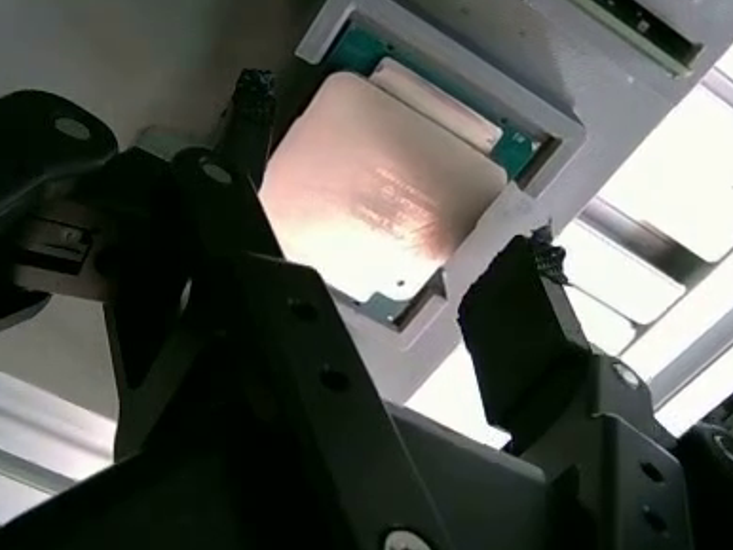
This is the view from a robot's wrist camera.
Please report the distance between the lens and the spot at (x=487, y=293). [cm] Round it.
15 centimeters.
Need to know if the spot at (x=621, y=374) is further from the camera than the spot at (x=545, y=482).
Yes.
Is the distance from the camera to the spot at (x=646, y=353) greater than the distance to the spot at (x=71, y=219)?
Yes.
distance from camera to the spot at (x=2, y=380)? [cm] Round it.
20 centimeters.
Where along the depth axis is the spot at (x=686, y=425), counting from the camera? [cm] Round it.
22 centimeters.
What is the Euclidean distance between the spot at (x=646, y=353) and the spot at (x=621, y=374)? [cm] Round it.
9 centimeters.
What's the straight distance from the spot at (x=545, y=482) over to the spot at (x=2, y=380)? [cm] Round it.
17 centimeters.
